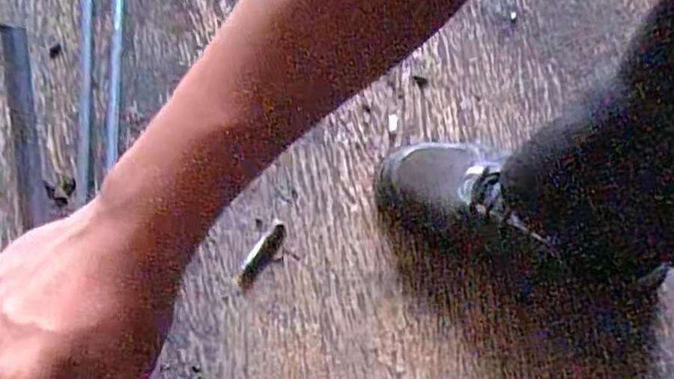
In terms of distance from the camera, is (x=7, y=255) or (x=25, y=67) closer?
(x=7, y=255)

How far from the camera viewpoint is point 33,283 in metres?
0.253

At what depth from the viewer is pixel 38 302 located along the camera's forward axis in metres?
0.246

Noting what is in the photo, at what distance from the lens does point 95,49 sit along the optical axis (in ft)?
2.230

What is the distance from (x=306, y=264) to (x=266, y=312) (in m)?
0.062

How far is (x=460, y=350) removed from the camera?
0.555 m

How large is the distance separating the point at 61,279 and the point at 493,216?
0.383 m

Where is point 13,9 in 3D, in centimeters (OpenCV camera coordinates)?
(-38.0, -21.2, 68.8)

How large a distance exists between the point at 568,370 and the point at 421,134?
273 mm

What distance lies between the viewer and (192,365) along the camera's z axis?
0.559 metres

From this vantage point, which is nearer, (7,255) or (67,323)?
(67,323)

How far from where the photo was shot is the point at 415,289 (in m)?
0.573

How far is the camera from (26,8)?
27.06 inches

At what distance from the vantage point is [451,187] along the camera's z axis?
1.758 feet

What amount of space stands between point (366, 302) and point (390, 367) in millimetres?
65

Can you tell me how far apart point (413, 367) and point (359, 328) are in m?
0.062

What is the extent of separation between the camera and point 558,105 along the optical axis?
0.639 m

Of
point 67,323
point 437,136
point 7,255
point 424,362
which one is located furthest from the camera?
point 437,136

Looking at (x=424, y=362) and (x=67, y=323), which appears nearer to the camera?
(x=67, y=323)

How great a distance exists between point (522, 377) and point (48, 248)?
444 mm

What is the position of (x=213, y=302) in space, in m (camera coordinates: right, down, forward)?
(-0.122, 0.112, 0.577)

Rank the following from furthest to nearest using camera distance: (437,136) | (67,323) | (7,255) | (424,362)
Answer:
1. (437,136)
2. (424,362)
3. (7,255)
4. (67,323)

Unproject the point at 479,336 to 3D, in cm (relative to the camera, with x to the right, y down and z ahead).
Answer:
(13.6, 14.0, 55.7)
